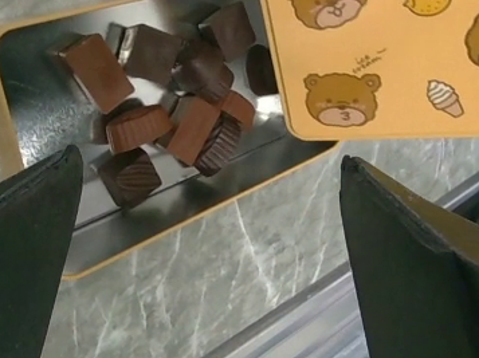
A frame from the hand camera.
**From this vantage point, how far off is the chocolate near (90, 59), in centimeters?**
That's 25.3 centimeters.

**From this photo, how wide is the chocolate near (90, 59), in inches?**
The chocolate near (90, 59): about 0.9 inches.

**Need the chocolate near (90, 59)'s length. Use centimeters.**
It's about 3.7 centimeters long.

